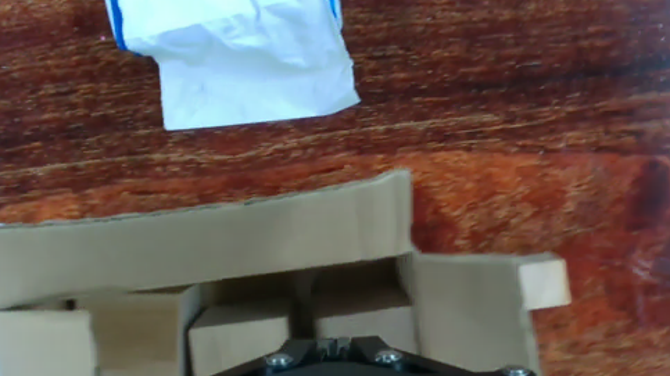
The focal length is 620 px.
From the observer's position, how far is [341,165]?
0.441 m

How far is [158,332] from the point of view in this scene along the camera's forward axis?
0.372m

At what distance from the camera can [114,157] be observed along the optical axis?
437 millimetres

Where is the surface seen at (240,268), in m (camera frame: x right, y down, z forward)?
(-0.044, 0.037, 0.291)

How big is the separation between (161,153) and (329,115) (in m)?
0.120

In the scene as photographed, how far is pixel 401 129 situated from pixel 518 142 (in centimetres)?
8.3

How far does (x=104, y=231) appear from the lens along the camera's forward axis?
259 millimetres

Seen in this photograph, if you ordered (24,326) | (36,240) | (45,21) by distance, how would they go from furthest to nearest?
(45,21), (24,326), (36,240)

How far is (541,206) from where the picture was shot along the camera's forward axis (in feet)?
1.464

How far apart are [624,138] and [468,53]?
127 mm

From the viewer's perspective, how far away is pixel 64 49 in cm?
43.4

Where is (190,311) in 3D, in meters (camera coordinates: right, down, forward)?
(-0.092, 0.079, 0.402)

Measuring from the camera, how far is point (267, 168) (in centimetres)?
43.9

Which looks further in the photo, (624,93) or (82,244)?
(624,93)

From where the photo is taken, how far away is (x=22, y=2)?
1.416 ft

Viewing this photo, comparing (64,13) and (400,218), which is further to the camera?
(64,13)

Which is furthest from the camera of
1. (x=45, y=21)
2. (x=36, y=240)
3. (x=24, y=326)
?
(x=45, y=21)

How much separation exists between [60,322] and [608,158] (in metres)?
0.366

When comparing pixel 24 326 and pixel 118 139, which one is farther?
pixel 118 139

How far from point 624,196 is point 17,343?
39.2 cm

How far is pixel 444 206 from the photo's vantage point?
444 mm

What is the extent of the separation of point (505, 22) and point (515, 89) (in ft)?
0.154

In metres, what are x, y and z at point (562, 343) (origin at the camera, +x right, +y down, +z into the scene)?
(0.163, 0.111, 0.450)
